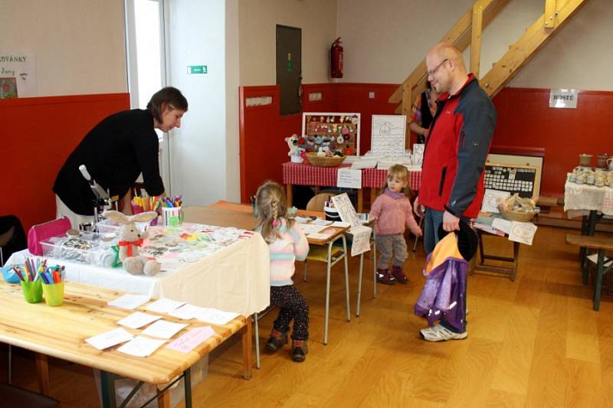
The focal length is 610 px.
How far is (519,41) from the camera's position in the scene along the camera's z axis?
6.01 meters

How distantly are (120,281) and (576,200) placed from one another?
367cm

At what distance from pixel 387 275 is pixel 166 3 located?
321 centimetres

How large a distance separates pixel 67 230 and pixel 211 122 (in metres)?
3.11

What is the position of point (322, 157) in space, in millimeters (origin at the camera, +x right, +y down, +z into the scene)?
(150, -426, 5586)

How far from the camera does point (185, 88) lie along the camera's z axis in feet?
19.2

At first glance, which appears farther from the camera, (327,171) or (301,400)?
(327,171)

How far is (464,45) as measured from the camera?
7531 millimetres

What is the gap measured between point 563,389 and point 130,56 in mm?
4001

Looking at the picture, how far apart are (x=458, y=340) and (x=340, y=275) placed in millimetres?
1384

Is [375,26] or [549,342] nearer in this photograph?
[549,342]

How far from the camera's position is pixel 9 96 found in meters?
3.79

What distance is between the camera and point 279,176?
7047 millimetres

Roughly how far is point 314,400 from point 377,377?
437mm

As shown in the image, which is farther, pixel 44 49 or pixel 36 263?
pixel 44 49

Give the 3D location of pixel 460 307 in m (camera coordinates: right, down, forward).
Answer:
(0.95, 0.64, 3.78)

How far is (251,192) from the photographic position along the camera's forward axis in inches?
253

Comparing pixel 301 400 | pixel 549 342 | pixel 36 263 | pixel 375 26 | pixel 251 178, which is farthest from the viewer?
pixel 375 26

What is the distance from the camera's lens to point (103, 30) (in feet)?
14.9

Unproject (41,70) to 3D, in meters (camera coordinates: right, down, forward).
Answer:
(-1.74, -0.88, 4.03)

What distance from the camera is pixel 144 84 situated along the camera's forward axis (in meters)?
5.46

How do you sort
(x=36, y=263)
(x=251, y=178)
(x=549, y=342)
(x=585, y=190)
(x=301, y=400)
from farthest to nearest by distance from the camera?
1. (x=251, y=178)
2. (x=585, y=190)
3. (x=549, y=342)
4. (x=301, y=400)
5. (x=36, y=263)

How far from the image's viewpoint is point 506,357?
3652 millimetres
